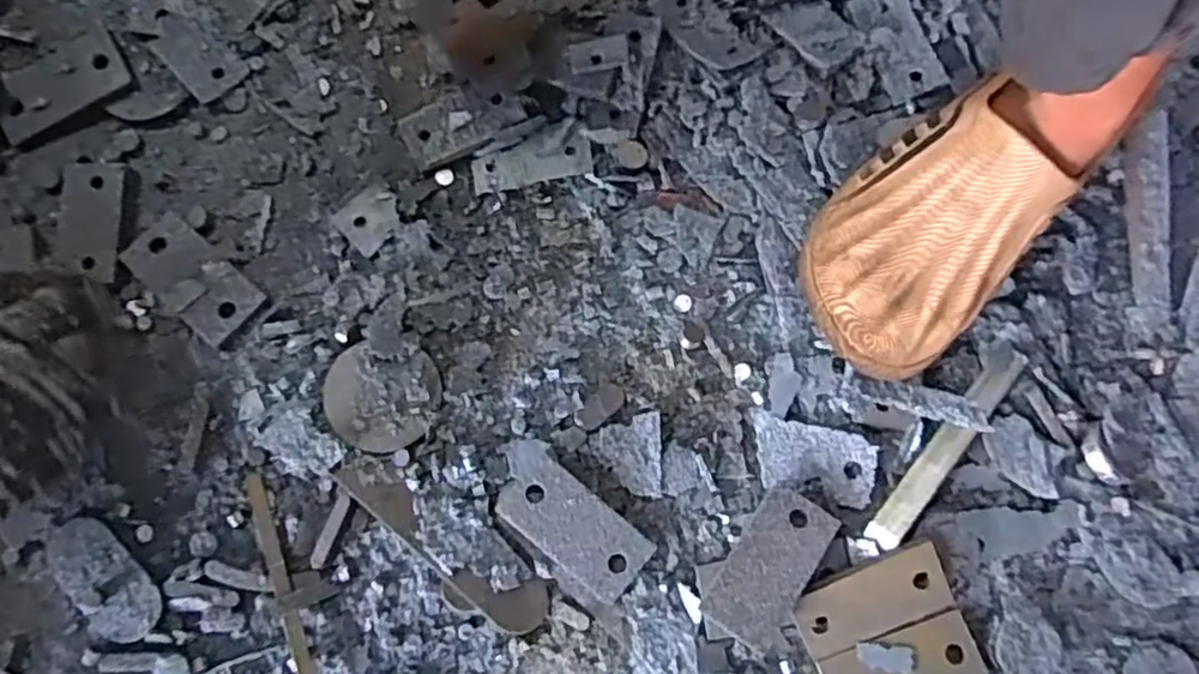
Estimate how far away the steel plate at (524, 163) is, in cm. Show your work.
Edges: (471, 173), (590, 145)
Real size: about 8.8 cm
Size in pixels = sqrt((590 - 471)^2 + (173 - 145)^2) = 122 px
Focal length: about 760 px
Depth = focal length * real size / size in pixels = 760 * 8.8 / 122 = 54.8 cm
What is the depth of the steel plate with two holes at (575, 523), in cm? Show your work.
Edges: (506, 451), (639, 574)
Real size: about 12.0 cm
Size in pixels = sqrt((639 - 506)^2 + (574 - 451)^2) = 181 px
Depth = focal length * real size / size in pixels = 760 * 12.0 / 181 = 50.4 cm
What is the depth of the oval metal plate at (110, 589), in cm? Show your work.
Edges: (66, 522), (143, 640)
Real size: about 9.2 cm
Size in pixels = sqrt((143 - 66)^2 + (640 - 522)^2) = 141 px
Depth = focal length * real size / size in pixels = 760 * 9.2 / 141 = 49.6 cm
